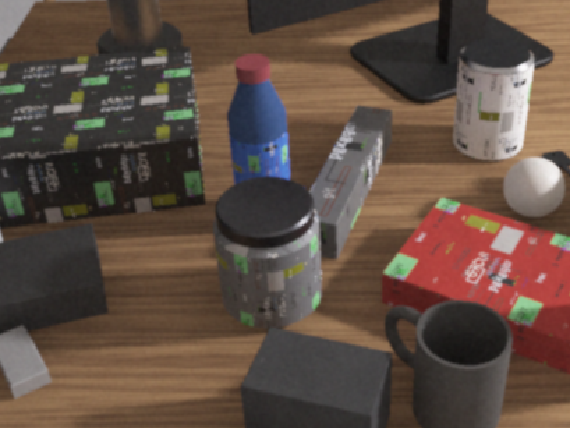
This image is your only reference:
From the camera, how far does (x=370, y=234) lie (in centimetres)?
79.2

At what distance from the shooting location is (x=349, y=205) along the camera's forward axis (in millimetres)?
774

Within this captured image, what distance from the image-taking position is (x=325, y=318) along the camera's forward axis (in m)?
0.709

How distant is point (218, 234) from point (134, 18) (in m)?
0.452

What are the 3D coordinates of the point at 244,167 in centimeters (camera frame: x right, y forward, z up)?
(-3.6, 76.2, 4.2)

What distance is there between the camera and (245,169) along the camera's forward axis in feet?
2.501

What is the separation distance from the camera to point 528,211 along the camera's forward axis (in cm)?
77.7

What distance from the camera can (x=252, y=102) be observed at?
72.6 cm

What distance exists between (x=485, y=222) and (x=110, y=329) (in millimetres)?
338

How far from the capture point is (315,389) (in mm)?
562

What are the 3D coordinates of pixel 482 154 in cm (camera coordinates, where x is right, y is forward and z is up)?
(20.6, 86.8, 6.2)

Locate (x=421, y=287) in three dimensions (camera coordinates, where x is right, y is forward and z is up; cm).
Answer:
(11.2, 68.5, -6.0)

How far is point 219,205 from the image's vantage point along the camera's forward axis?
671 mm

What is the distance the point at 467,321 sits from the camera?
613 mm
